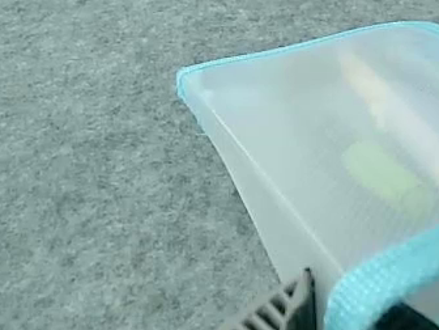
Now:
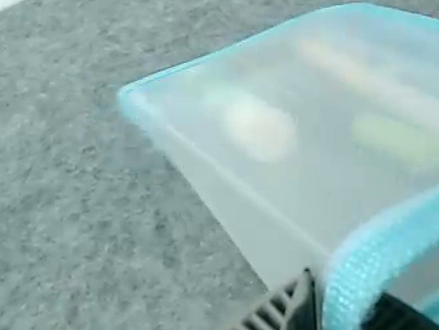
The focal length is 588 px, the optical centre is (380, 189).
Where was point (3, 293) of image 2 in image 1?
[73, 224]
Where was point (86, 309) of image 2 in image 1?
[153, 257]
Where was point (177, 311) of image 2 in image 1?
[242, 278]
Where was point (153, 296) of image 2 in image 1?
[221, 258]
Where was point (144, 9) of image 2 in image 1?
out of view
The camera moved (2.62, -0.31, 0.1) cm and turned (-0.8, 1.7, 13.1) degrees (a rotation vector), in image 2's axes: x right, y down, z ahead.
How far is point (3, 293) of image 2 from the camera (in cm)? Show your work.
Same point in image 1: (73, 224)
Lens distortion: small
Without the rotation = (73, 224) rotated by (0.8, -1.7, -13.1) degrees = (66, 288)
Shift in x = 66 - 3 = 63 px
Pixels from centre = 66 - 380 = -314 px
Depth = (focal length · move right - pixels from centre · move ahead) / shift = (588 · 2.62 - (-314) · 0.1) / 63 = (1540.56 - (-31.4)) / 63 = 1571.96 / 63 = 25.0 cm
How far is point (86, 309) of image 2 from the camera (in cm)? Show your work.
Same point in image 1: (153, 257)
Lens distortion: small
Without the rotation = (153, 257) rotated by (0.8, -1.7, -13.1) degrees = (154, 302)
Shift in x = 154 - 86 = 68 px
Pixels from centre = 154 - 380 = -226 px
Depth = (focal length · move right - pixels from centre · move ahead) / shift = (588 · 2.62 - (-226) · 0.1) / 68 = (1540.56 - (-22.6)) / 68 = 1563.16 / 68 = 23.0 cm
